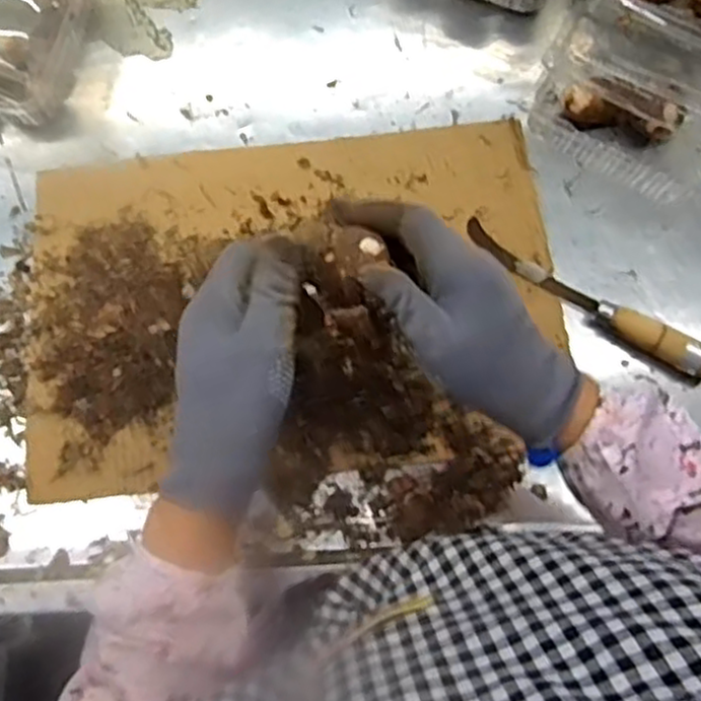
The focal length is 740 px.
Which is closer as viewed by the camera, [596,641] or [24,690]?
[596,641]

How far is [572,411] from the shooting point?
0.394m

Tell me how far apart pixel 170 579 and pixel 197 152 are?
1.187ft

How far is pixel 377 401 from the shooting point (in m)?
0.571

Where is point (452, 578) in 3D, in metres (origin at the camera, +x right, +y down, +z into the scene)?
(0.044, 0.098, 0.356)

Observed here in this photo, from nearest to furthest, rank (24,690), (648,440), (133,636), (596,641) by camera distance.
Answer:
(596,641) → (133,636) → (648,440) → (24,690)

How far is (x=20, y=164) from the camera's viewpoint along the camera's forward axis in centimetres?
60.7

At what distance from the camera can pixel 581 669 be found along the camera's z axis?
0.282m

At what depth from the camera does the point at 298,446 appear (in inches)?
22.10

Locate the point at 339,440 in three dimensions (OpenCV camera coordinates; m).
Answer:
(-0.010, 0.063, 0.567)

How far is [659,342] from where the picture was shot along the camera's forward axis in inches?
22.62

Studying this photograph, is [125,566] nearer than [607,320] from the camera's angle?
Yes

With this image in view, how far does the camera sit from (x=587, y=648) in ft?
0.943

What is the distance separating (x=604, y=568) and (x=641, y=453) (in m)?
0.089

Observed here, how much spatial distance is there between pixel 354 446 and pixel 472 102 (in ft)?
1.024

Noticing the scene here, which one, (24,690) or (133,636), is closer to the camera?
(133,636)

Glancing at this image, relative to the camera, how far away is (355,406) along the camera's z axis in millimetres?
569

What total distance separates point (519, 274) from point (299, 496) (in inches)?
9.42

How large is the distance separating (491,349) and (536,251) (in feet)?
0.796

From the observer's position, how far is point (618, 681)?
0.273 metres

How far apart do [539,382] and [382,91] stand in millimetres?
349

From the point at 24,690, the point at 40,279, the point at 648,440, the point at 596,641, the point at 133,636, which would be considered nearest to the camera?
the point at 596,641

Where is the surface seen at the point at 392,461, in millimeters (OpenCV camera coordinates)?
(29, 77, 566)
